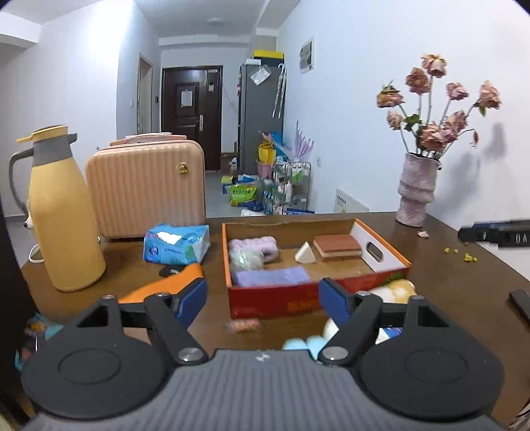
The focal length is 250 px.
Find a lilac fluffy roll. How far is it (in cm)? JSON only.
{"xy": [253, 245], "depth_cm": 51.6}
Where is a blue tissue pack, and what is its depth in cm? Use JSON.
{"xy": [177, 243], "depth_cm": 48.9}
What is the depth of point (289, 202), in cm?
233.3
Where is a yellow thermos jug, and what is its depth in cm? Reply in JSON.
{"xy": [63, 212], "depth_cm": 34.0}
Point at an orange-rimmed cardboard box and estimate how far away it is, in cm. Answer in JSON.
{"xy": [379, 240], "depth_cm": 49.7}
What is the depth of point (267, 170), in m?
2.821
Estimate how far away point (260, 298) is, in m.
0.350
